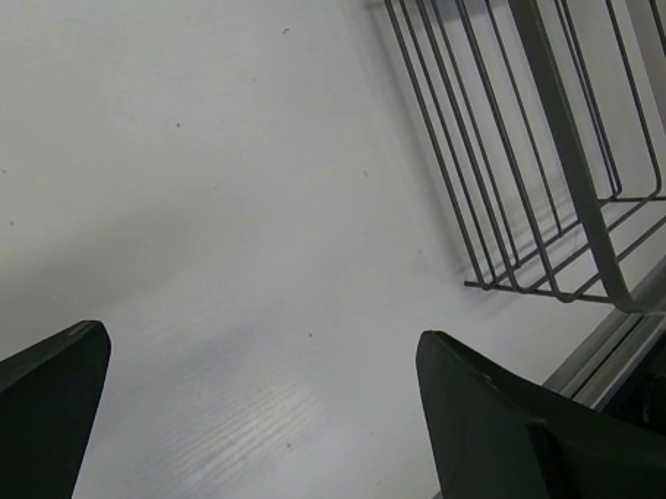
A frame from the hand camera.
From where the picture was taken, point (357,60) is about 14 in away.
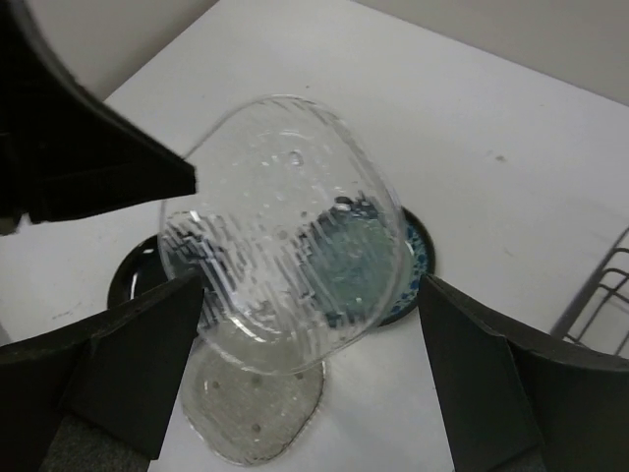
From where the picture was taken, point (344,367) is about 15 in away.
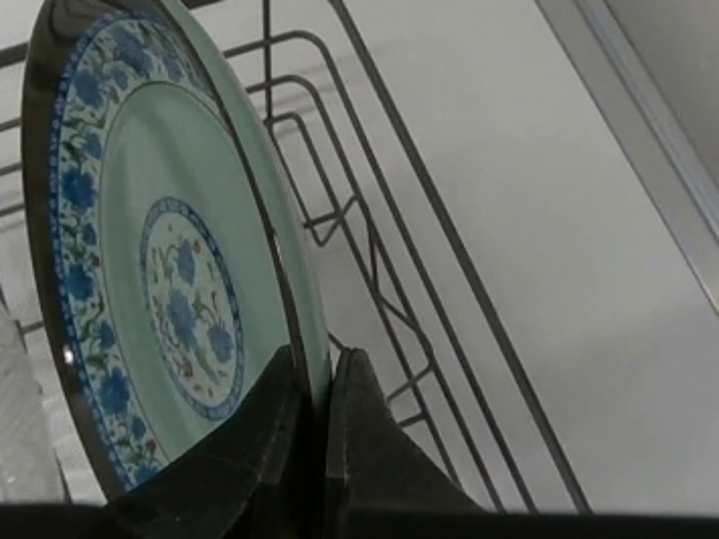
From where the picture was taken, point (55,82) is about 8 in away.
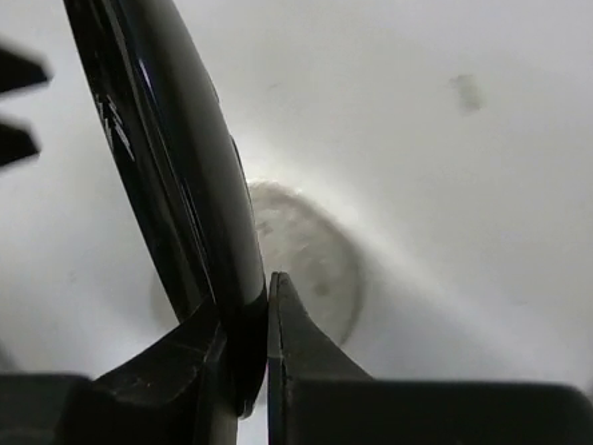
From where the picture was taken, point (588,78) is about 15 in away.
